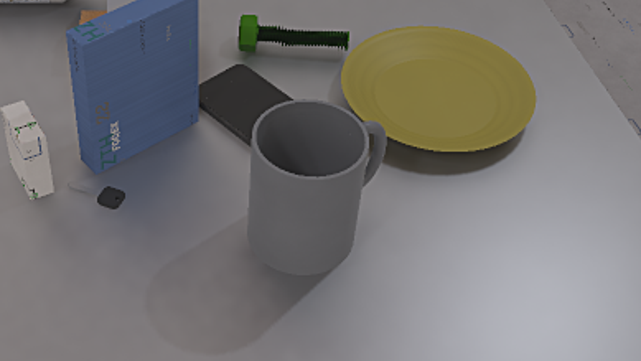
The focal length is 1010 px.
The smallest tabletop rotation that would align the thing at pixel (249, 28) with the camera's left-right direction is 2°.
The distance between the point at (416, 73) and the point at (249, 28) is 165 millimetres.
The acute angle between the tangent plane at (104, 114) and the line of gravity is 0°.
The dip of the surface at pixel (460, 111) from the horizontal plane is 0°.
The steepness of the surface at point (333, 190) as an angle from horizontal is 90°.
